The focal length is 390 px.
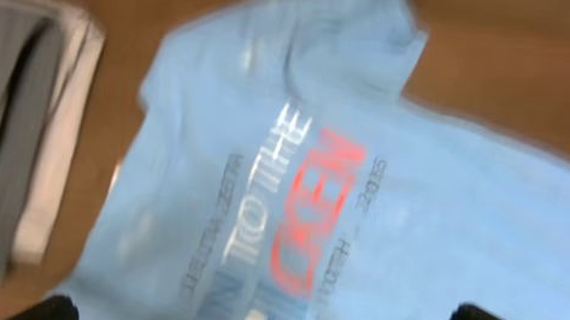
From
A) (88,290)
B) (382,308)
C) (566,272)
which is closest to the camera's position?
(88,290)

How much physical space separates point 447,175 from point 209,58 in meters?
0.284

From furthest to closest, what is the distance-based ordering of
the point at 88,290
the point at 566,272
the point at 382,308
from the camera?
1. the point at 566,272
2. the point at 382,308
3. the point at 88,290

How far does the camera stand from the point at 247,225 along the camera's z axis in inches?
15.35

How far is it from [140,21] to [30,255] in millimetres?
266

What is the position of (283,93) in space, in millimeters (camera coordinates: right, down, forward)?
(-2, -71, 422)

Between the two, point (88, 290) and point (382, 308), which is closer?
point (88, 290)

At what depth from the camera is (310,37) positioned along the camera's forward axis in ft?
1.445

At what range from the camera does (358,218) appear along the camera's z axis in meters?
0.405

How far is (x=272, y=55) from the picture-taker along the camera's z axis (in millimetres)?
430

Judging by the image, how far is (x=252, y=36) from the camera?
0.432 metres

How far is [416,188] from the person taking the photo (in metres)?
0.420

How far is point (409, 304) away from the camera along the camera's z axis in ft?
1.296

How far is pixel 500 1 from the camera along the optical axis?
44.4cm

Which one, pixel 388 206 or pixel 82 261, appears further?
pixel 388 206

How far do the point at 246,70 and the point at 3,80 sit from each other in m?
0.223

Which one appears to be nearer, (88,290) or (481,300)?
(88,290)

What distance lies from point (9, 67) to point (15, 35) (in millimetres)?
29

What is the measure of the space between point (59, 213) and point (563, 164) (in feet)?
1.768

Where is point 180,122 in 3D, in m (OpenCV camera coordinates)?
(-0.109, -0.039, 0.402)

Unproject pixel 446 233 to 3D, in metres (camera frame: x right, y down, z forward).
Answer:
(0.169, 0.078, 0.415)

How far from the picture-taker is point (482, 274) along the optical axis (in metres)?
0.411

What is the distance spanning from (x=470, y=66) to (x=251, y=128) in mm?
260
